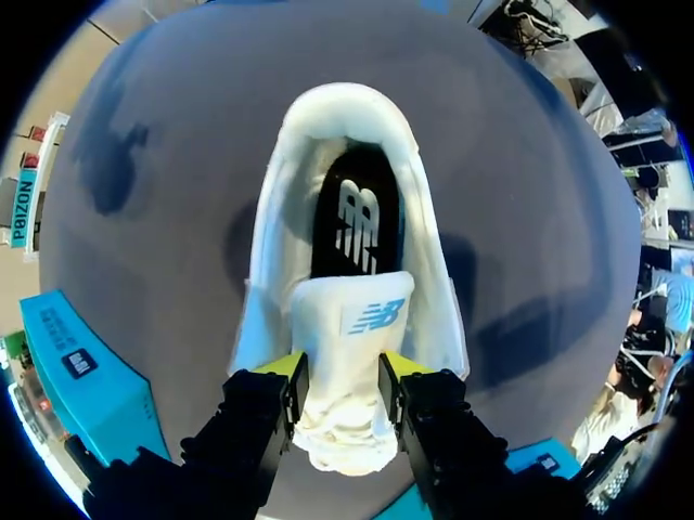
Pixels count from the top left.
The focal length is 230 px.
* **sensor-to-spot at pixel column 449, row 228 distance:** 18.5 cm
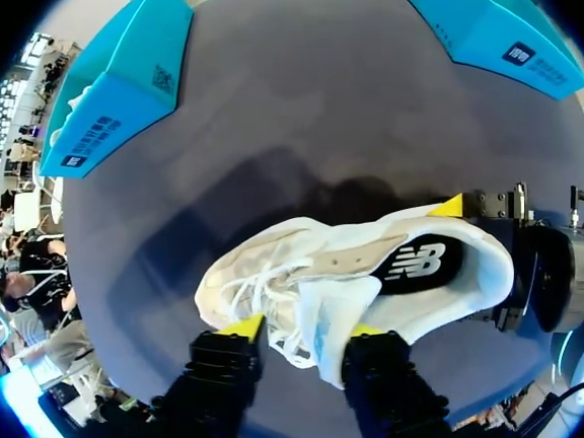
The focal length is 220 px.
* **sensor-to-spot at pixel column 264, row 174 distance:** 23.2 cm
